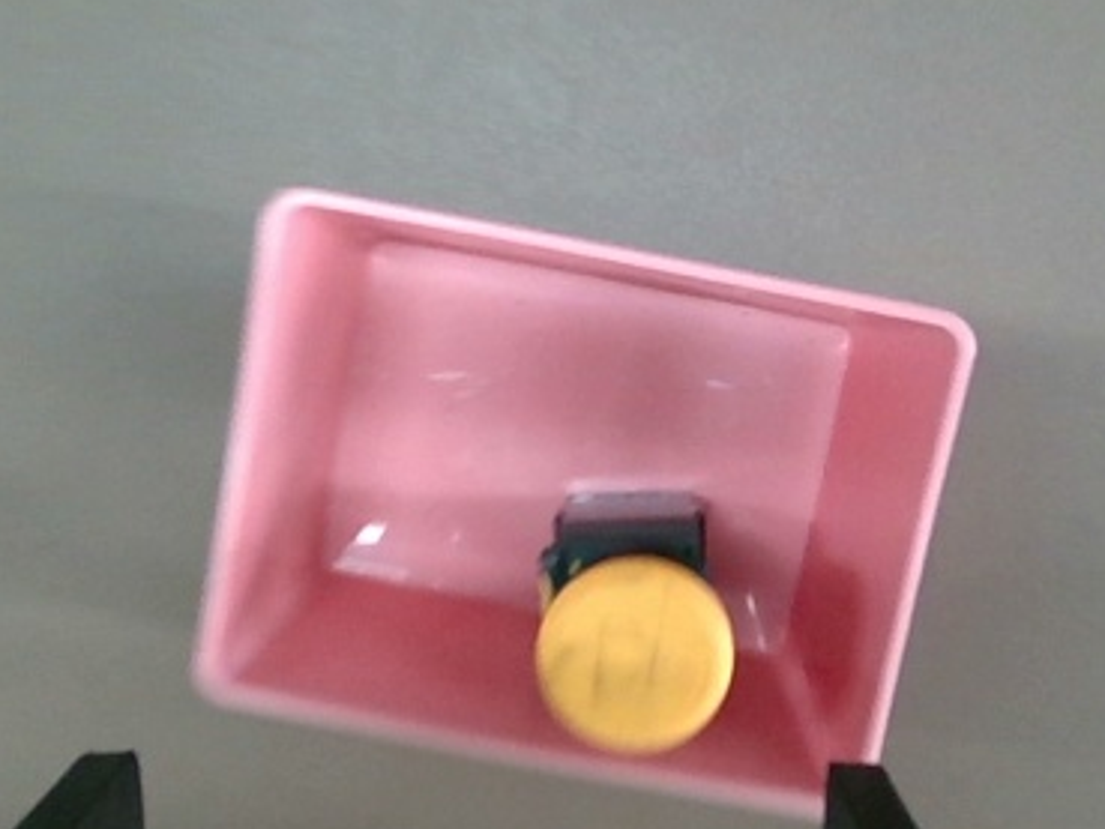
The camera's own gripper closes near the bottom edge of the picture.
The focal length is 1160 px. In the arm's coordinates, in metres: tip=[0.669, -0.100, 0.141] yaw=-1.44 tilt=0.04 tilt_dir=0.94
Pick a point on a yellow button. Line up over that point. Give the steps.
Yellow button: at (633, 641)
Spot straight below the gripper: (523, 633)
Gap right in the image ~ 0.022 m
Gap up in the image ~ 0.000 m
Image right, in the arm's axes = (cos(yaw), sin(yaw)) = (cos(-1.44), sin(-1.44)) = (0.130, -0.991)
Image up, in the arm's axes = (-sin(yaw), cos(yaw)) = (0.991, 0.130)
Move = gap right * image right + gap up * image up = 0.022 * (0.130, -0.991) + 0.000 * (0.991, 0.130) = (0.003, -0.022) m
Goal = tip + move = (0.669, -0.100) + (0.003, -0.022) = (0.672, -0.122) m
Distance to move = sqrt(0.003**2 + (-0.022)**2) = 0.022 m
Lined up before the move (within 0.02 m)? 0.022 >= 0.02, so no
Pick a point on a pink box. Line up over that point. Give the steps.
Pink box: at (453, 372)
Spot straight below the gripper: (523, 633)
Gap right in the image ~ -0.021 m
Gap up in the image ~ 0.046 m
Image right, in the arm's axes = (cos(yaw), sin(yaw)) = (cos(-1.44), sin(-1.44)) = (0.130, -0.991)
Image up, in the arm's axes = (-sin(yaw), cos(yaw)) = (0.991, 0.130)
Move = gap right * image right + gap up * image up = -0.021 * (0.130, -0.991) + 0.046 * (0.991, 0.130) = (0.043, 0.027) m
Goal = tip + move = (0.669, -0.100) + (0.043, 0.027) = (0.712, -0.073) m
Distance to move = sqrt(0.043**2 + 0.027**2) = 0.051 m
Lined up before the move (within 0.02 m)? 0.051 >= 0.02, so no
